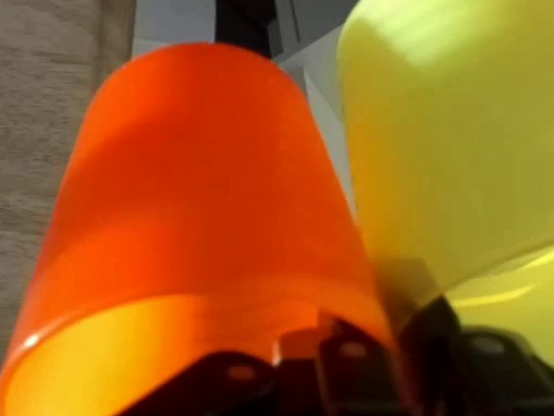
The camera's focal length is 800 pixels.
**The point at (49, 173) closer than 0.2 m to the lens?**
No.

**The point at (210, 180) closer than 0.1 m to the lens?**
No.

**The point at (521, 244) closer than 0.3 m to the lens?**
Yes.

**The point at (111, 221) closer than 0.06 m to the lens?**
No.

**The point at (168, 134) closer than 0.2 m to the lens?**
Yes.

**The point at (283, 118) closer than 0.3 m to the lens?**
Yes.

